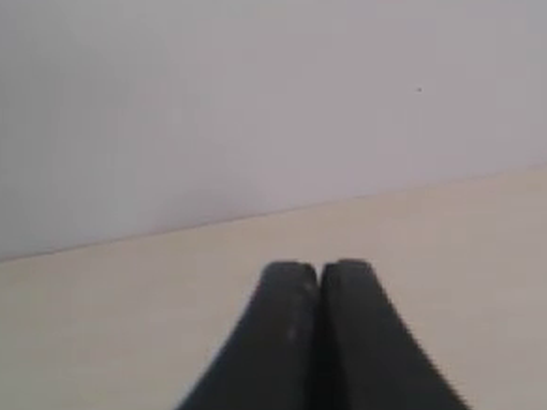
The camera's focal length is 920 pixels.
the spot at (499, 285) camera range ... 55.8 centimeters
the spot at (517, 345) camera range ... 50.5 centimeters
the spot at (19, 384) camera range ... 55.2 centimeters
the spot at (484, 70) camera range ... 63.0 centimeters
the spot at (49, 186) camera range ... 65.5 centimeters
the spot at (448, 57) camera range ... 62.2 centimeters
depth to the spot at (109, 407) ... 52.1 centimeters
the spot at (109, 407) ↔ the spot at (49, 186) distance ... 19.2 centimeters
